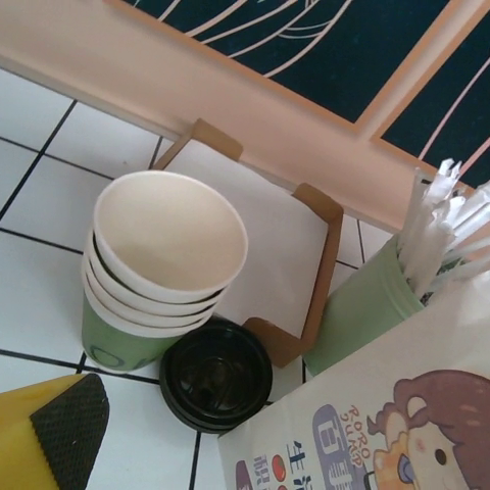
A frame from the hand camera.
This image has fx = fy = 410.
From the camera's view, which way would the black lid at [214, 372] have to be slid to move it away from the gripper, left or right?
left
If you covered the left half of this photo with your hand, would most of the paper bag at [398, 415] still be visible?
yes
